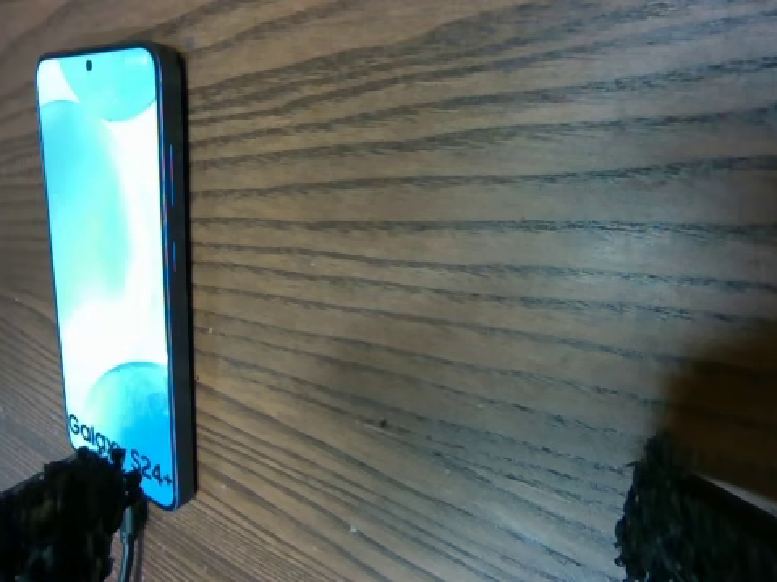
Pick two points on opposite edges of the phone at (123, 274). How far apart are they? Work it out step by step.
True size: about 14.6 cm
Opposite edges: (107, 46), (137, 467)
Size in pixels = sqrt((137 - 107)^2 + (467 - 46)^2) = 422 px
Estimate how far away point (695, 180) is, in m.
0.094
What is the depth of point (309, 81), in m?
0.135
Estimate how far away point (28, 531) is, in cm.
7.0
